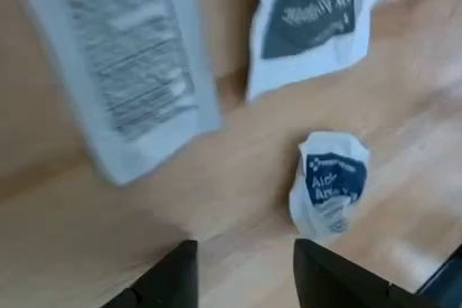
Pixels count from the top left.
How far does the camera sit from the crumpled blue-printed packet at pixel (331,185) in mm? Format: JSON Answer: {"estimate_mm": 129}
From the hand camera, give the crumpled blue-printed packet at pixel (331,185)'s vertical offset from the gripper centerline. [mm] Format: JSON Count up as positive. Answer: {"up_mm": 12}
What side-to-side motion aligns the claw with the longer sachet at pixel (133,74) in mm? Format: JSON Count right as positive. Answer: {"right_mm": -26}
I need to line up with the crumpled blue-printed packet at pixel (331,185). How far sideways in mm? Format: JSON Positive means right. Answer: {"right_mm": 33}
